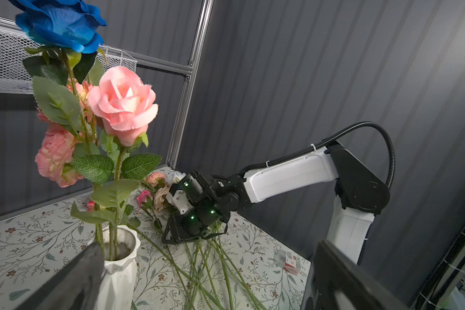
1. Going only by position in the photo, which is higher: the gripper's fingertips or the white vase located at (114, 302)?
The gripper's fingertips.
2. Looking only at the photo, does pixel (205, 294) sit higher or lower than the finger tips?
Lower.
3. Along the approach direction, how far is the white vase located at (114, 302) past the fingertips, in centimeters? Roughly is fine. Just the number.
11
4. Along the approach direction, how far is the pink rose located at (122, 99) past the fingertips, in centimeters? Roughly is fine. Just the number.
10
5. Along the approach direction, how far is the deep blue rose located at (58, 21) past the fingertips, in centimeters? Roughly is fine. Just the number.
15
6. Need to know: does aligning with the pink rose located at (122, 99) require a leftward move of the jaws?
Yes.
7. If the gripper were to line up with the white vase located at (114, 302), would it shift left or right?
left
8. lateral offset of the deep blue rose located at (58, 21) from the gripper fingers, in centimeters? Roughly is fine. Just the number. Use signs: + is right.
-13
